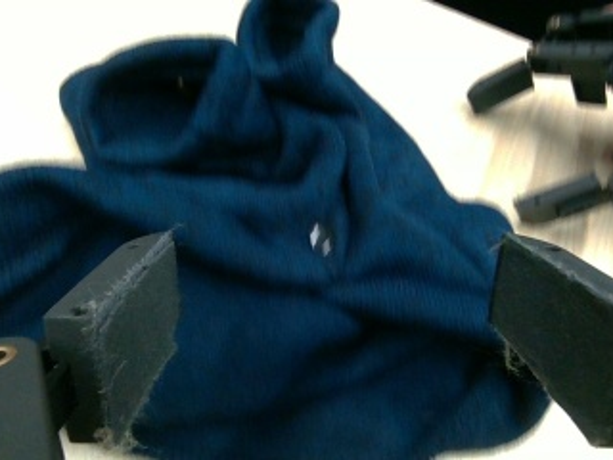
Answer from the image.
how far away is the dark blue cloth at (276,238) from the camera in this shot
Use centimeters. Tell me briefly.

Close to 16.0 cm.

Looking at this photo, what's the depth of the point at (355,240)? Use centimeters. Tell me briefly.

Roughly 15.8 cm.

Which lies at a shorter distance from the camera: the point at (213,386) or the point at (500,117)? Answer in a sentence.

That would be the point at (213,386).

